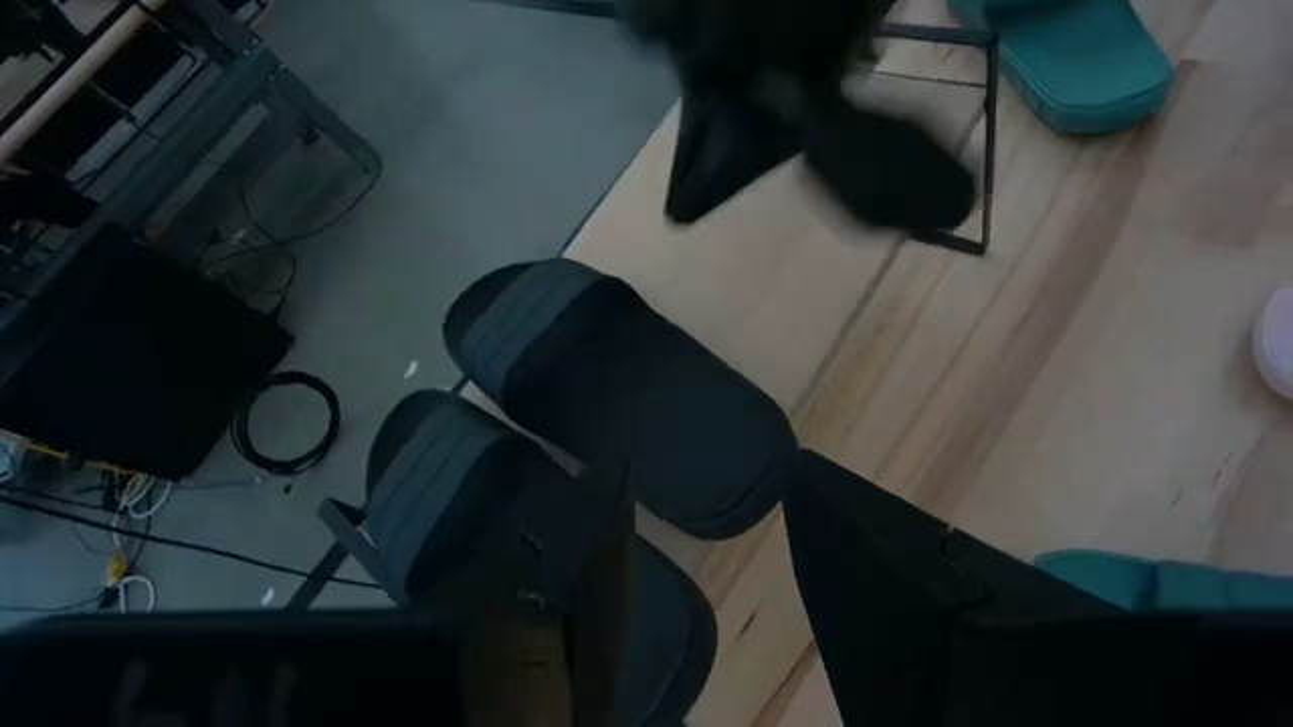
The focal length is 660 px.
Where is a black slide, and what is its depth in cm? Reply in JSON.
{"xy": [594, 372], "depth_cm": 33.0}
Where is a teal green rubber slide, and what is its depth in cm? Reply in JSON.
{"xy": [1083, 59], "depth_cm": 48.4}
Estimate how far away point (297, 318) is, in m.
2.238
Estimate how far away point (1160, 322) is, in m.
0.409
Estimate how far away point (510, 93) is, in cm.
240.8
